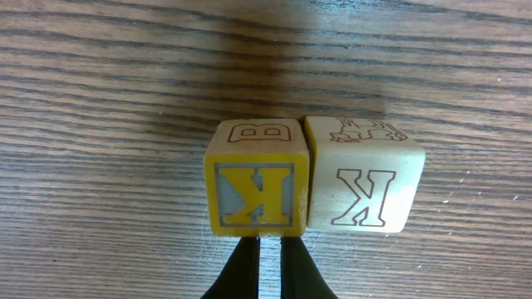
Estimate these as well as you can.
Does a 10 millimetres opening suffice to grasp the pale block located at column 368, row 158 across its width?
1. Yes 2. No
2
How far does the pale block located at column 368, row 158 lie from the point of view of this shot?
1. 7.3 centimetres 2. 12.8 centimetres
1
